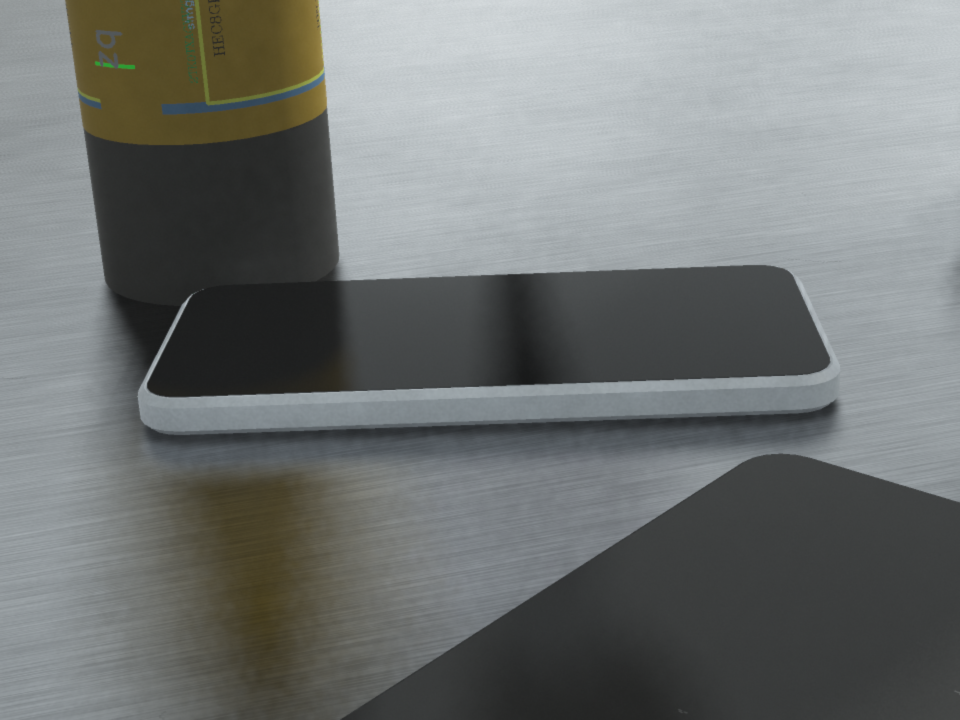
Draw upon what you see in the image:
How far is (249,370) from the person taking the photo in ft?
1.14

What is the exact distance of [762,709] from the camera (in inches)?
8.98

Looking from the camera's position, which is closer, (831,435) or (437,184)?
(831,435)

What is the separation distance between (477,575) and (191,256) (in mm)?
151

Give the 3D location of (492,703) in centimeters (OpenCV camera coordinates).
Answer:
(0.2, 4.7, 23.2)

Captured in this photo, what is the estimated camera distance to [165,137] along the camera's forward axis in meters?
0.39

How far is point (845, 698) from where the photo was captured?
9.04 inches

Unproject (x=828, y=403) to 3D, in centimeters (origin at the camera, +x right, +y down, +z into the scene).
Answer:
(6.9, 0.9, 33.5)

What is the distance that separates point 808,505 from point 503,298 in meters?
0.12

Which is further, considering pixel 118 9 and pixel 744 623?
pixel 118 9

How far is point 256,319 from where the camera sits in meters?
0.37

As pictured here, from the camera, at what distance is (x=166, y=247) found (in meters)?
0.40

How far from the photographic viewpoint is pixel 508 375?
0.34m

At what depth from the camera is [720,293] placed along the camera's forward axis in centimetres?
37.5

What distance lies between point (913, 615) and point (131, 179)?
225mm

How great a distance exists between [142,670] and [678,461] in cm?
11.0

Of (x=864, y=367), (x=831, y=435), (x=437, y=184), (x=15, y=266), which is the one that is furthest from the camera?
(x=437, y=184)

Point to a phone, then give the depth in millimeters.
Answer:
[491,351], 350 millimeters
